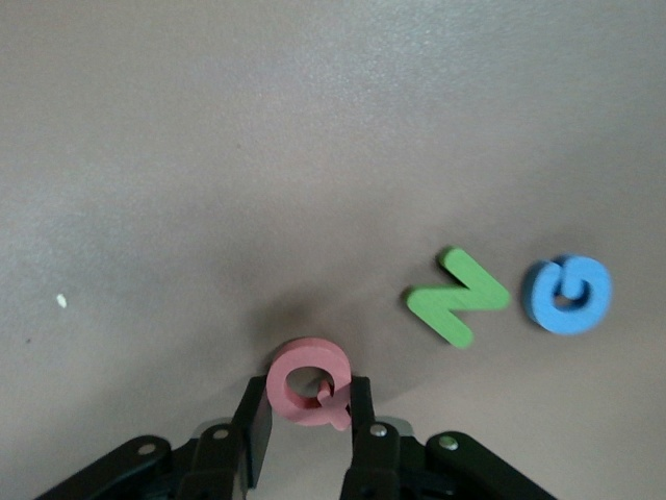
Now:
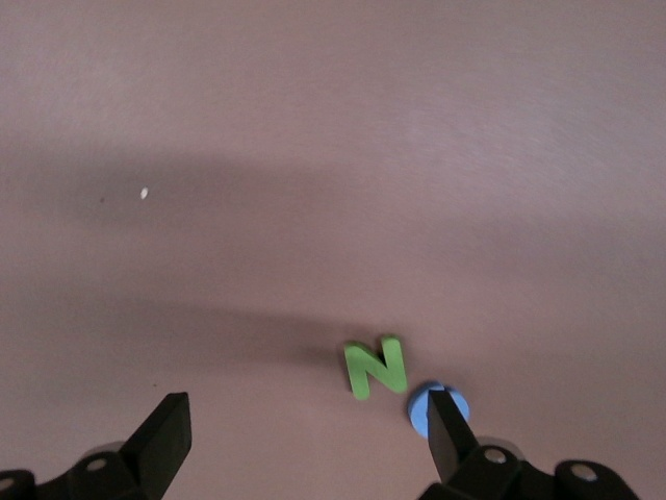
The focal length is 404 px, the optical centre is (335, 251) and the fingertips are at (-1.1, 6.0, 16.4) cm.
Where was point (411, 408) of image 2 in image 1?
[533, 313]
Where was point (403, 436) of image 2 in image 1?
[545, 350]
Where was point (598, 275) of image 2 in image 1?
out of view
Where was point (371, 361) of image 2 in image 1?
[445, 294]
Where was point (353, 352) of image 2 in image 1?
[417, 300]
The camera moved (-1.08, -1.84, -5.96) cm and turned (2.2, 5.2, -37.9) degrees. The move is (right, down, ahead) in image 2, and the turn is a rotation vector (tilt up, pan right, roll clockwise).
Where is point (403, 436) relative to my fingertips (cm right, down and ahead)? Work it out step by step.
In image 1: (545, 350)
Lens distortion: small
Corrected for the turn = (545, 350) rotated by (-2.2, -5.2, 37.9) degrees = (399, 457)
Shift in y = 457 - 436 = 21 px
Pixels from centre = 457 - 251 = 206 px
Depth = (focal length * move down - pixels from centre * move ahead) / shift = (404 * (-1.84) - 206 * (-5.96)) / 21 = (-743.36 - (-1227.76)) / 21 = 484.4 / 21 = 23.1 cm
Right of the camera = (x - centre x) * depth / focal length = (403 - 335) * 23.1 / 404 = 3.9 cm
Down from the camera = (y - centre y) * depth / focal length = (436 - 251) * 23.1 / 404 = 10.6 cm
From the fingertips = (right, down, depth) - fingertips = (3.9, 10.6, 23.1) - (-1.1, 6.0, 16.4) = (5.0, 4.6, 6.7) cm
Between the fingers? no
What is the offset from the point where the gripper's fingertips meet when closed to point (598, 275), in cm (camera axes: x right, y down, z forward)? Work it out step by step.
In image 1: out of view, so can't triangulate
Depth: about 21.0 cm
Right of the camera: about 13.9 cm
Down from the camera: about 1.3 cm
From the fingertips = (right, down, depth) - fingertips = (13.9, 1.3, 21.0) - (-1.1, 6.0, 16.4) = (15.0, -4.7, 4.6) cm
Between the fingers? no
